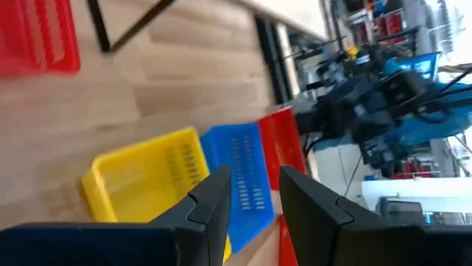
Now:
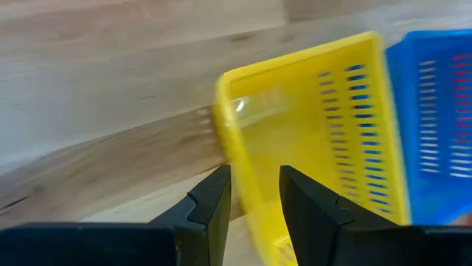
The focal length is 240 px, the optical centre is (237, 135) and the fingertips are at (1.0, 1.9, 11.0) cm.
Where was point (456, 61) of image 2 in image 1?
[245, 140]
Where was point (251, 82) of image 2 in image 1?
[116, 161]
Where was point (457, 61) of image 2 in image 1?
[245, 140]
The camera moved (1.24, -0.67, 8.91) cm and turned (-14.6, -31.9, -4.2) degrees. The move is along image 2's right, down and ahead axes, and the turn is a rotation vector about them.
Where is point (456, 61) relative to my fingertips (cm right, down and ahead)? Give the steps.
In image 1: (245, 140)
Lens distortion: small
Without the rotation = (245, 140) rotated by (14.6, 31.9, 4.2) degrees = (403, 77)
Disparity in x = 403 - 456 = -53 px
Pixels from centre = 403 - 237 = 166 px
Depth = (focal length * move right - pixels from centre * move ahead) / disparity = (240 * 1.24 - 166 * 8.91) / (-53) = (297.6 - 1479.06) / (-53) = -1181.46 / (-53) = 22.3 cm
Right of the camera ~ 20.7 cm
Down from the camera ~ -6.9 cm
From the fingertips = (right, down, depth) - fingertips = (20.7, -6.9, 22.3) - (1.0, 1.9, 11.0) = (19.7, -8.8, 11.3) cm
Between the fingers? no
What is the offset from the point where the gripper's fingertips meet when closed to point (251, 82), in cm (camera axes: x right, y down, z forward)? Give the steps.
In image 1: (116, 161)
Lens distortion: small
Without the rotation = (116, 161) rotated by (14.6, 31.9, 4.2) degrees = (260, 95)
Disparity in y = 95 - 82 = 13 px
Pixels from centre = 95 - 135 = -40 px
Depth = (focal length * move down - pixels from centre * move ahead) / disparity = (240 * (-0.67) - (-40) * 8.91) / 13 = (-160.8 - (-356.4)) / 13 = 195.6 / 13 = 15.0 cm
Right of the camera = (x - centre x) * depth / focal length = (251 - 237) * 15.0 / 240 = 0.9 cm
Down from the camera = (y - centre y) * depth / focal length = (82 - 135) * 15.0 / 240 = -3.3 cm
From the fingertips = (right, down, depth) - fingertips = (0.9, -3.3, 15.0) - (1.0, 1.9, 11.0) = (-0.1, -5.2, 4.0) cm
Between the fingers? no
